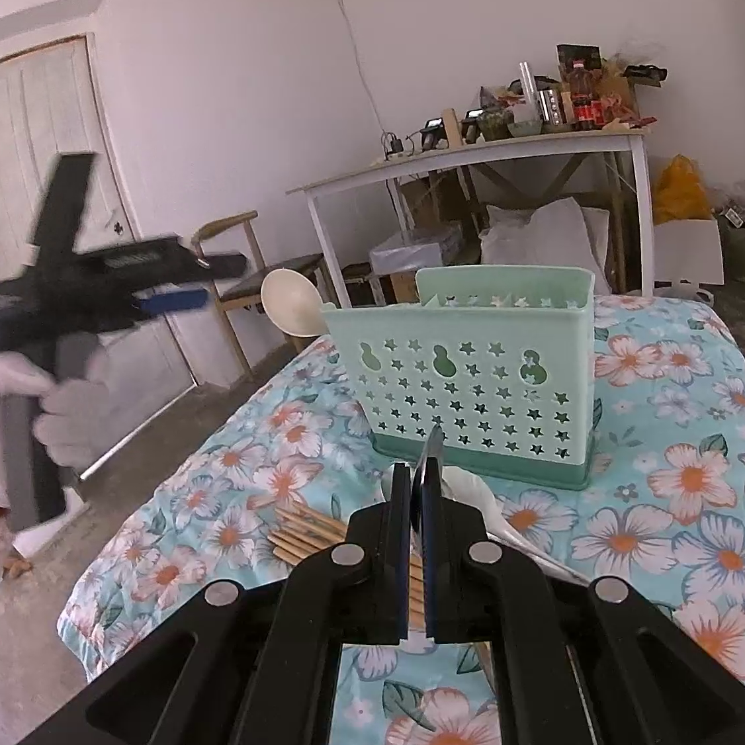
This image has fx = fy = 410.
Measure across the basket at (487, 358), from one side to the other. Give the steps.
Actual size ≈ 15.1 cm
Edge pixels: (457, 464), (458, 266)
Size in pixels = √((458 - 457)² + (464 - 266)²) = 198 px
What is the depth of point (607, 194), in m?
1.679
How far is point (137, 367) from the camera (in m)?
1.590
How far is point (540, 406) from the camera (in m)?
0.248
